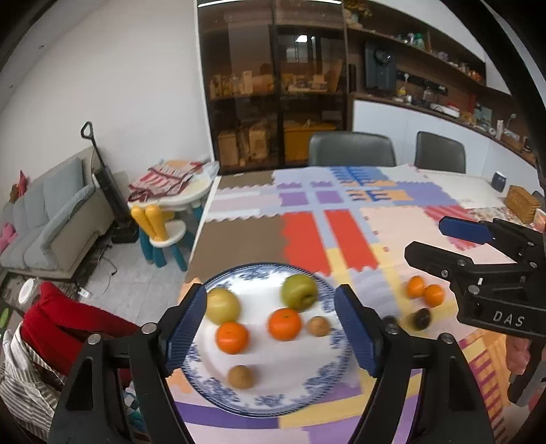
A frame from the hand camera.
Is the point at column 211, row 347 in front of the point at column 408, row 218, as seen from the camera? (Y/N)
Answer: Y
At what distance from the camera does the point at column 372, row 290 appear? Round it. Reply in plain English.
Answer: 28 cm from the camera.
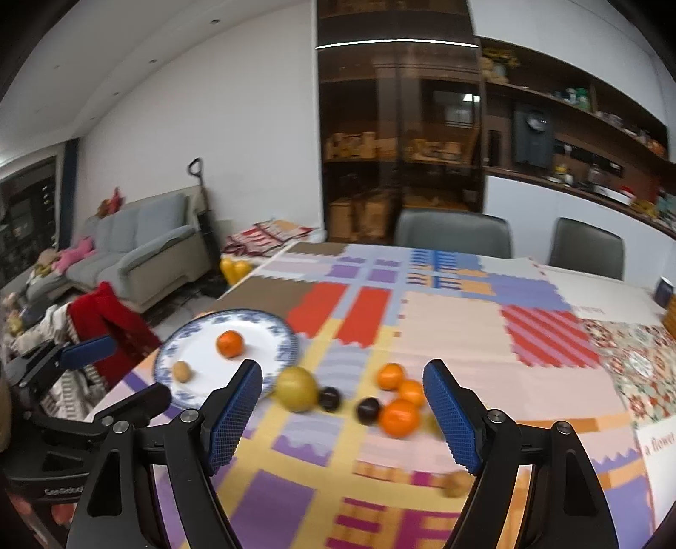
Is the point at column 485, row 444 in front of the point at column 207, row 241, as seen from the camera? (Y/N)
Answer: Y
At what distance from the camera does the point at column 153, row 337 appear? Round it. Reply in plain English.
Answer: 48 cm from the camera.
